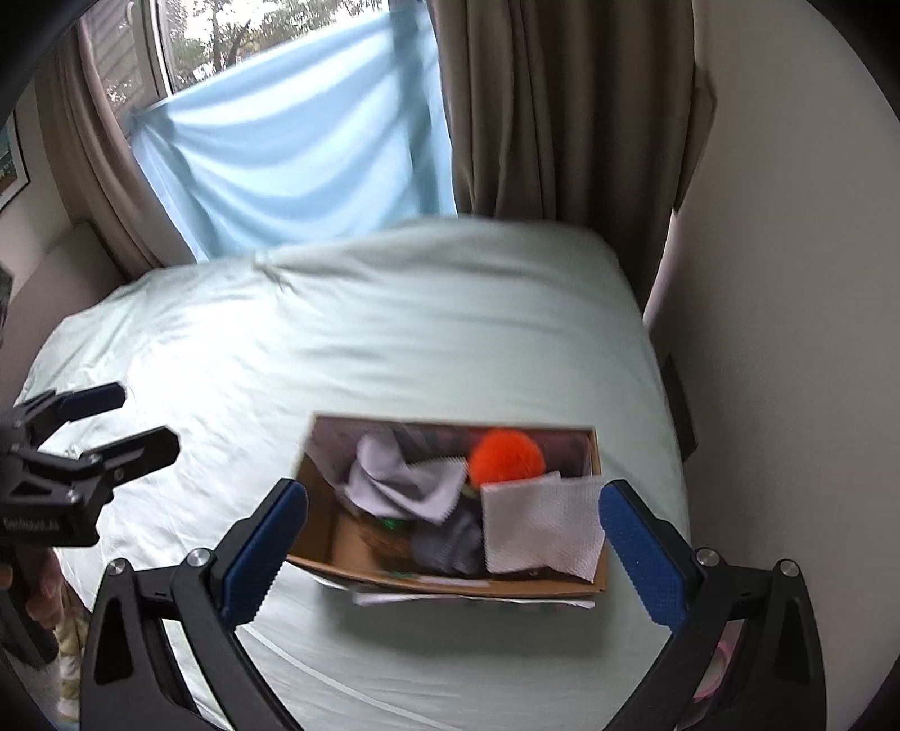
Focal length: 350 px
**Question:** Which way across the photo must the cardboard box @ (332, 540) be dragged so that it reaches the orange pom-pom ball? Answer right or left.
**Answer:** right

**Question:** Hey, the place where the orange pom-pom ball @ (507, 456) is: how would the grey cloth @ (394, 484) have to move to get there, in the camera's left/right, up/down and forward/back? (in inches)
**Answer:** 4.1in to the right, 1.3in up and 1.0in back

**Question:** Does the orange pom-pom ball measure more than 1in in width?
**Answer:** yes

